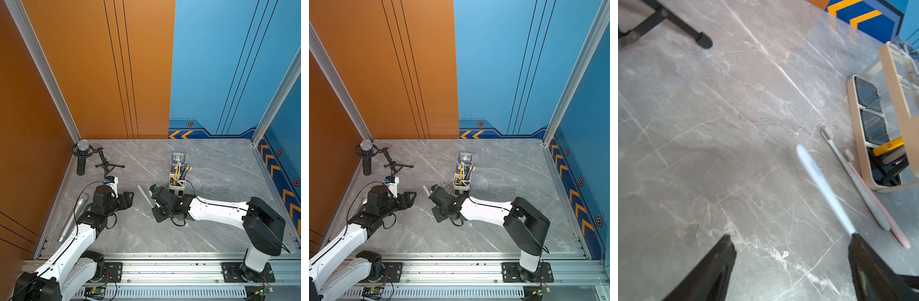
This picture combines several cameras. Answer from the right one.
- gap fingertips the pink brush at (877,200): 0.236 meters
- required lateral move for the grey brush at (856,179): right
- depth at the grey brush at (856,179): 0.278 meters
